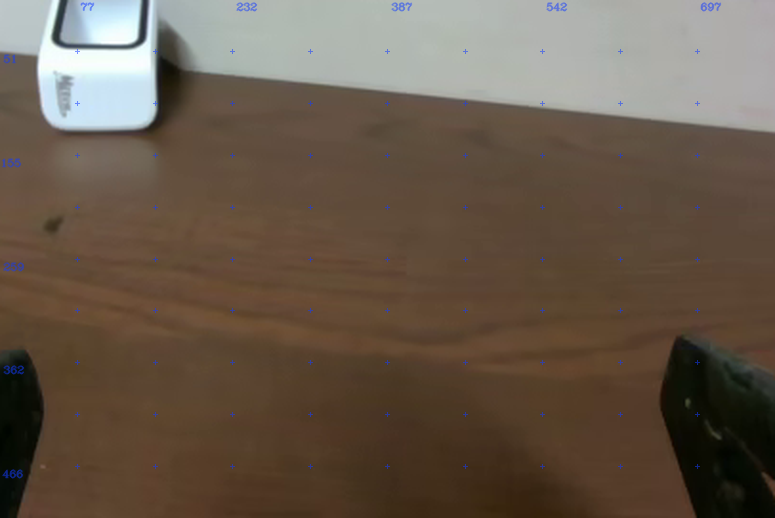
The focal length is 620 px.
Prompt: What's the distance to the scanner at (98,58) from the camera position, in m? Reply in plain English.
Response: Approximately 0.461 m.

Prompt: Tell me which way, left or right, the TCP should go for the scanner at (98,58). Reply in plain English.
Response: Left, no doubt.

